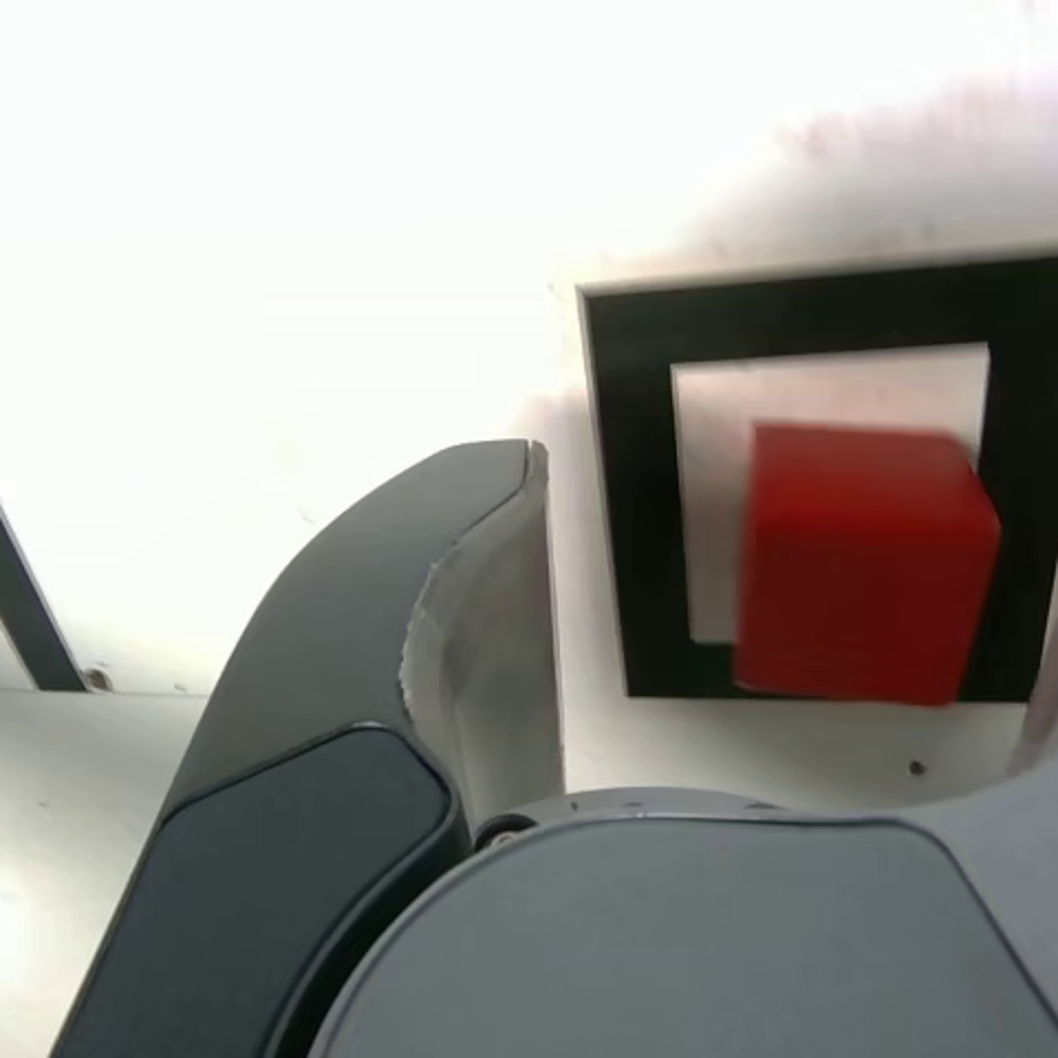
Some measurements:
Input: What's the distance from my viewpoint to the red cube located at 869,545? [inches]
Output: About 5.8in.
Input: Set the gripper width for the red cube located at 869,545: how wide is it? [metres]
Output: About 0.041m.
